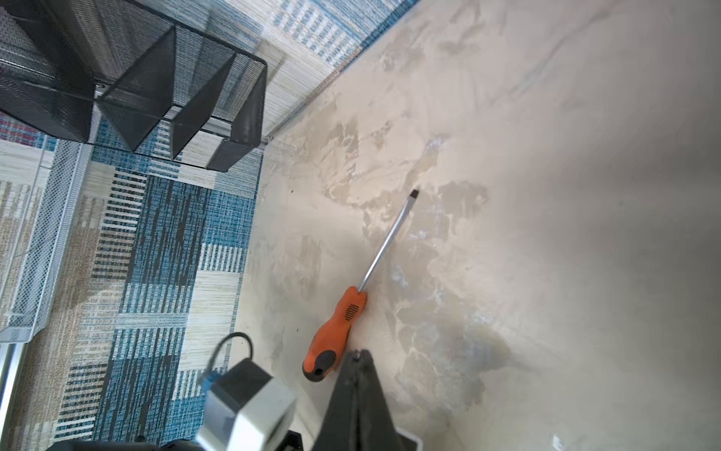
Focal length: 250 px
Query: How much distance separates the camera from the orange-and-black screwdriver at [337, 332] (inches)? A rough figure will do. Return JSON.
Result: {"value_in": 9}
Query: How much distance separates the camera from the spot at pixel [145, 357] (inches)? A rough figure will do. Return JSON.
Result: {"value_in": 25}
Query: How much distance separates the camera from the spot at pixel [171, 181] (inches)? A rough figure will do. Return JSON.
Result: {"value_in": 26}
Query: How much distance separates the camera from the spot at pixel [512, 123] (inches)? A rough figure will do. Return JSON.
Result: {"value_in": 6}
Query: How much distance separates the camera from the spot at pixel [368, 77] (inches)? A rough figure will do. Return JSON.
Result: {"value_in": 12}
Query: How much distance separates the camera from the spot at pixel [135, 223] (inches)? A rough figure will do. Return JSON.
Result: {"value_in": 24}
